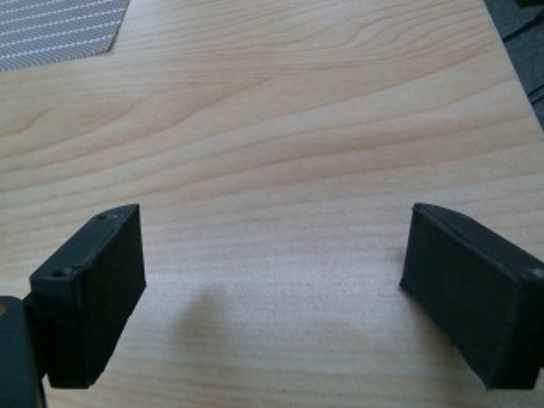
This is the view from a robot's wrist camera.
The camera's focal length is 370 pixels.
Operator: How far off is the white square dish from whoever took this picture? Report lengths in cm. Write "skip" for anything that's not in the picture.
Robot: skip
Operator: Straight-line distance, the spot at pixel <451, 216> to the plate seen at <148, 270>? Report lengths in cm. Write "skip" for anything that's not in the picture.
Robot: skip
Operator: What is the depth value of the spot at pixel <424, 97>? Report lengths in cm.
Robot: Roughly 14.0 centimeters
